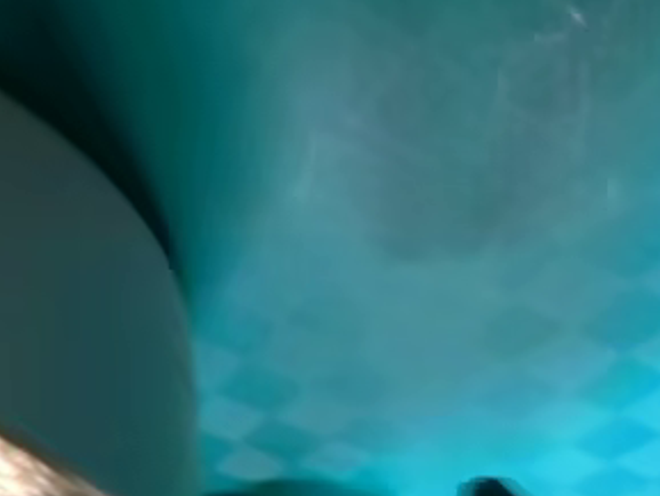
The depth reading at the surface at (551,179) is 3.9 inches.
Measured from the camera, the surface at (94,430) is 2.8 inches away.
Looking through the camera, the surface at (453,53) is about 3.5 inches away.
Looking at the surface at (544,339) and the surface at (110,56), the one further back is the surface at (544,339).
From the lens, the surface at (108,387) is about 3.0 inches away.
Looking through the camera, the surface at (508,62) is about 3.5 inches away.
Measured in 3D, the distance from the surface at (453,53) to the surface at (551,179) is 0.9 inches.
